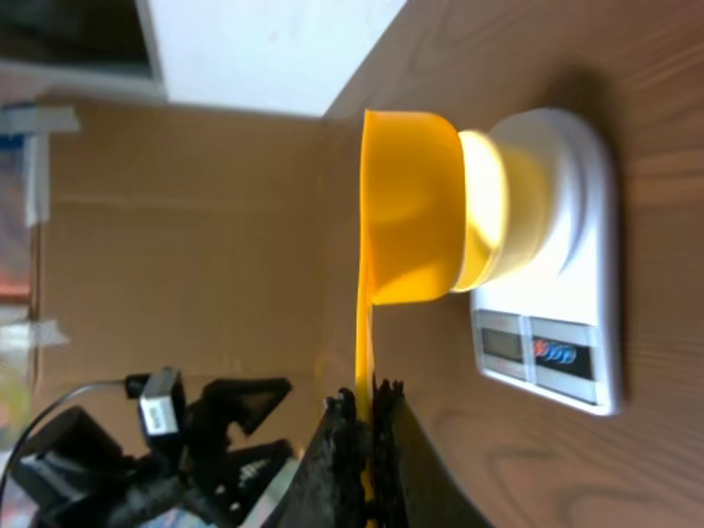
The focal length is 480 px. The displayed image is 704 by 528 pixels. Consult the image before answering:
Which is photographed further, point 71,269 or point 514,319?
point 71,269

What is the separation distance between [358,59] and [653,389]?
2.362ft

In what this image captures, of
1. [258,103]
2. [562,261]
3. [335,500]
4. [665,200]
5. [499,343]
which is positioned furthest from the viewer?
[258,103]

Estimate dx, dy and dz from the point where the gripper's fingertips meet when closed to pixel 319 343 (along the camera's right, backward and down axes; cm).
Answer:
(-7.7, -102.2, 15.2)

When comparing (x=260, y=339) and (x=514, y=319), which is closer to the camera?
(x=514, y=319)

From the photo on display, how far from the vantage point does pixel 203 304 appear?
1042 mm

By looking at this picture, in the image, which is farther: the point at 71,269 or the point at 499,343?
the point at 71,269

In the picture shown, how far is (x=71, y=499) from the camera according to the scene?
0.410 meters

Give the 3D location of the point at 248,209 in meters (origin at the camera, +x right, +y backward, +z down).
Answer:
(-0.233, -1.078, -0.125)

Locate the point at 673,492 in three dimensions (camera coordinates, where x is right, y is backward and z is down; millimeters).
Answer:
(190, -277, 134)

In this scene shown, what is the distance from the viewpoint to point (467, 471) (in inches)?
19.57

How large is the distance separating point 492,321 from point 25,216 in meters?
0.955

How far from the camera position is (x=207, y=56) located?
0.845 meters

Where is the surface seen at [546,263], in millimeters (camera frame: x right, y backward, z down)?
(137, -335, -1)

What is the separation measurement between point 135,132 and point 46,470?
79.2 centimetres

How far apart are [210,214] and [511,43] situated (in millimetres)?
779

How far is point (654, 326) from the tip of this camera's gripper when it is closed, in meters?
0.270

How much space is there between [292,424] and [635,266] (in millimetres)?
931

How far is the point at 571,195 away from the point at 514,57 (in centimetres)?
18.3

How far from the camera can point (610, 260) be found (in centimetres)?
30.6

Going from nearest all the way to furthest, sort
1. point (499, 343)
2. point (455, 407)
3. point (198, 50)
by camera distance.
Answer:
point (499, 343) < point (455, 407) < point (198, 50)

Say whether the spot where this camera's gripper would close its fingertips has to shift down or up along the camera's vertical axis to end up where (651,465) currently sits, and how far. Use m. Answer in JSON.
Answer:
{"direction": "down", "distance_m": 0.090}

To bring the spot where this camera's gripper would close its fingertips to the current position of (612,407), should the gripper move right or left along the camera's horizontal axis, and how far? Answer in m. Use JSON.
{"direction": "right", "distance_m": 0.168}

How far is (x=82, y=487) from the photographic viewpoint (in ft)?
1.334

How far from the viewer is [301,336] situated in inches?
43.54

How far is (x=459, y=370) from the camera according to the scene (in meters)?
0.515

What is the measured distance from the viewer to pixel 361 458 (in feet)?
0.246
